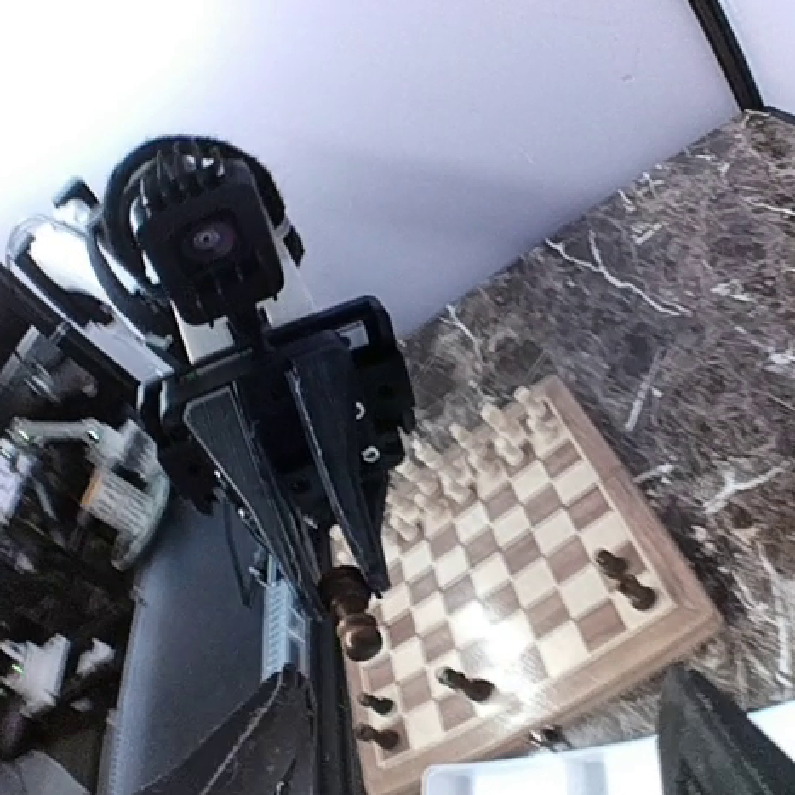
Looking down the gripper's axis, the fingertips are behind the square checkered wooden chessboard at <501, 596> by 25.9 centimetres.
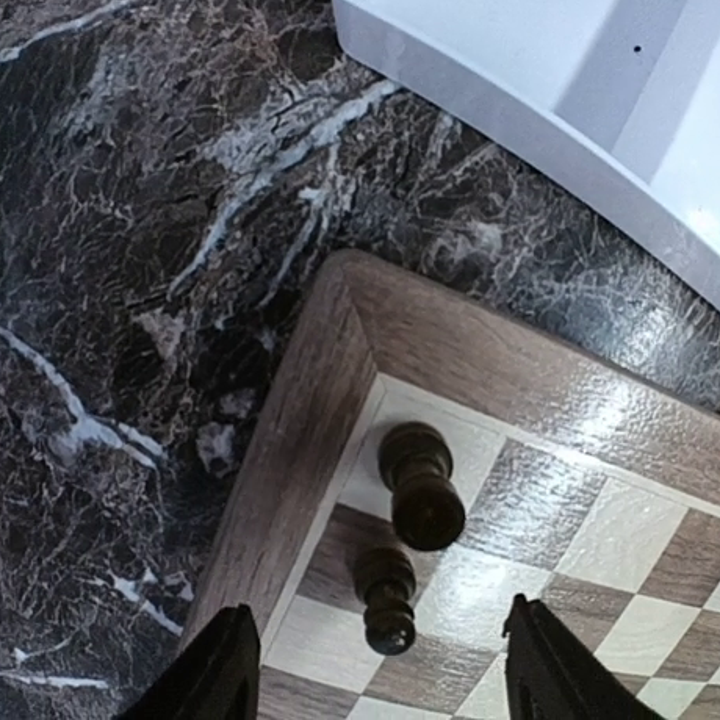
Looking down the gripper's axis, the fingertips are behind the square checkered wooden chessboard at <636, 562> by 3.1 centimetres.
